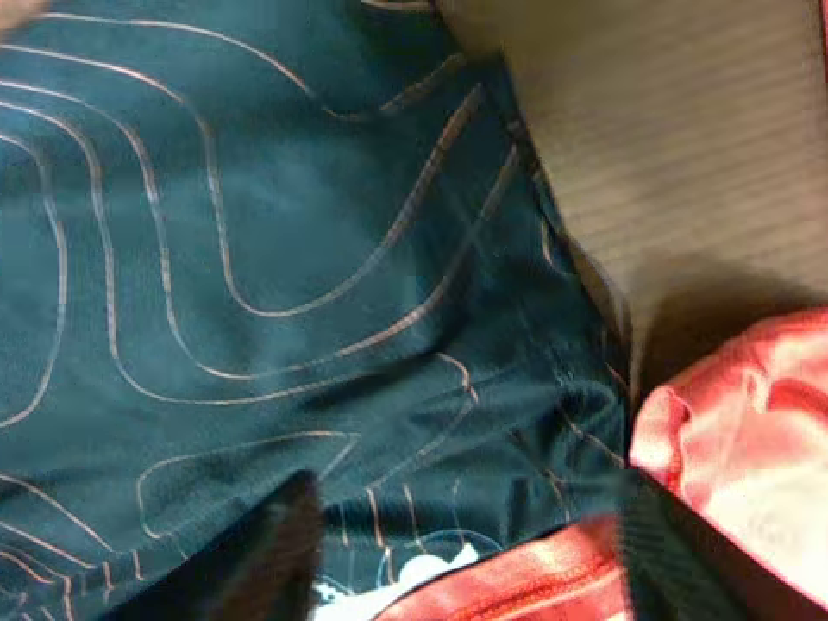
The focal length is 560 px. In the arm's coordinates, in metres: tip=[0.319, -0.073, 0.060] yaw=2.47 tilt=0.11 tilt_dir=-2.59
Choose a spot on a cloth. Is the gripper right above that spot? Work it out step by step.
Cloth: at (250, 295)
Where the gripper would land: (458, 366)
Error right in the picture ≈ -0.056 m
Error up in the picture ≈ 0.018 m
Picture right, in the arm's axes = (cos(yaw), sin(yaw)) = (cos(2.47), sin(2.47)) = (-0.783, 0.622)
Picture up, in the arm's axes = (-sin(yaw), cos(yaw)) = (-0.622, -0.783)
Move = error right × picture right + error up × picture up = -0.056 × (-0.783, 0.622) + 0.018 × (-0.622, -0.783) = (0.033, -0.049) m
Goal = tip + move = (0.319, -0.073) + (0.033, -0.049) = (0.352, -0.122) m
Distance to move = √(0.033² + (-0.049)²) = 0.059 m
Lined up (within 0.02 m)? 0.059 ≥ 0.02, so no
